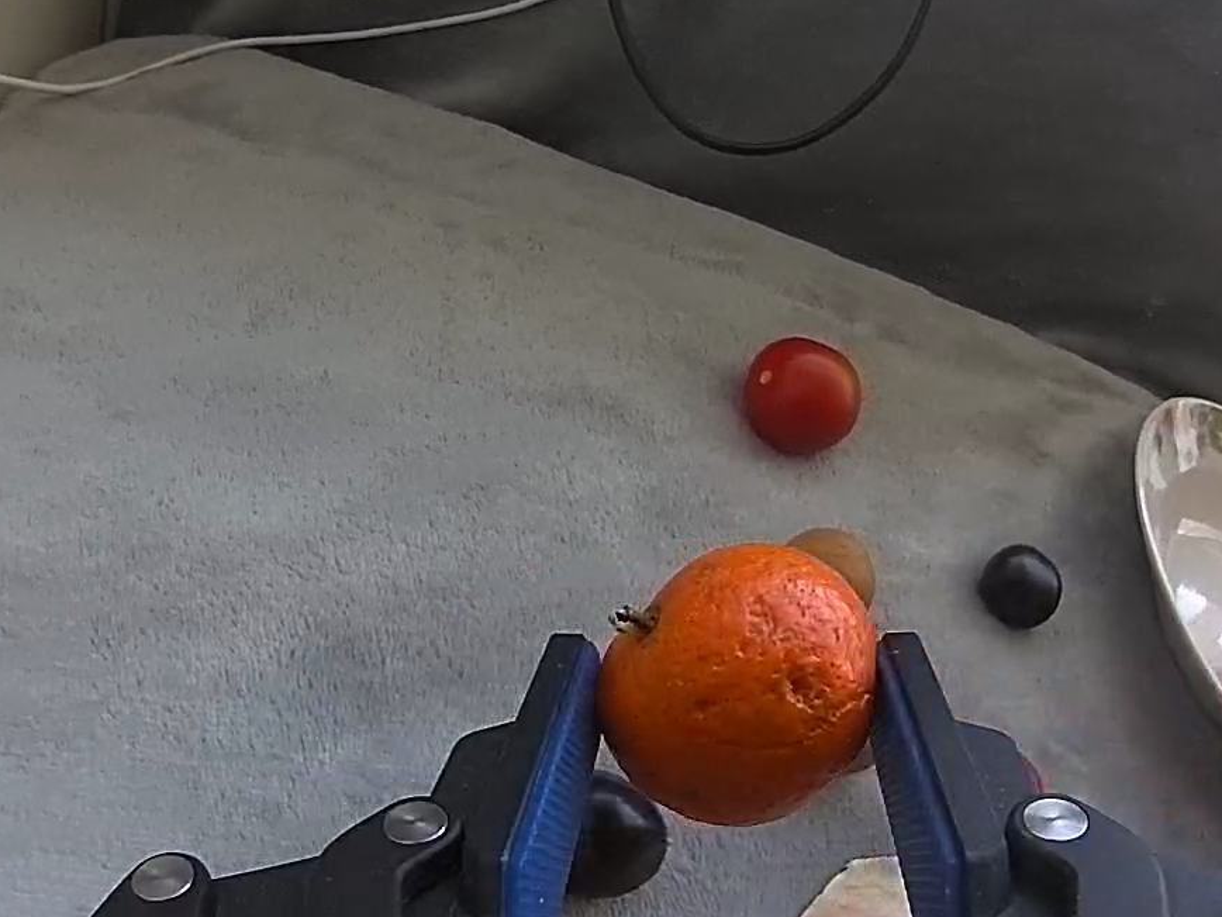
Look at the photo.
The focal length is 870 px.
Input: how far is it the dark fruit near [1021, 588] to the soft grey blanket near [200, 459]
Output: They're about 20.5 cm apart.
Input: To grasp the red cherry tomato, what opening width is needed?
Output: I'd estimate 3.2 cm.
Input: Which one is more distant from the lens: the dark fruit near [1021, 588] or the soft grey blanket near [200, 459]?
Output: That would be the dark fruit.
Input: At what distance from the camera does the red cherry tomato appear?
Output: I'd say 22.7 cm.
